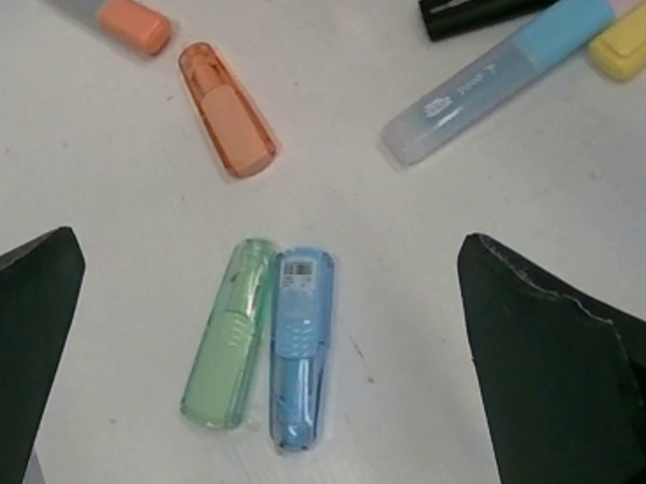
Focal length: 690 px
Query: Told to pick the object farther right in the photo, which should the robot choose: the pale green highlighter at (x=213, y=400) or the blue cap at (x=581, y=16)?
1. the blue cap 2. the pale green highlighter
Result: 1
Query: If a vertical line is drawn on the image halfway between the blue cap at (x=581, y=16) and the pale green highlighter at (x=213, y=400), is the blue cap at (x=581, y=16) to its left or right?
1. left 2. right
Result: 2
